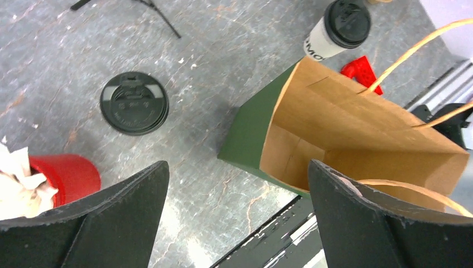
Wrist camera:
[INFO] sideways move to the black lid at [133, 97]: Left: 0.142 meters.
[INFO] the red cup fingertip range: 0.285 meters.
[INFO] the bag at [314, 117] offset from fingertips along pointing direction: 0.157 meters.
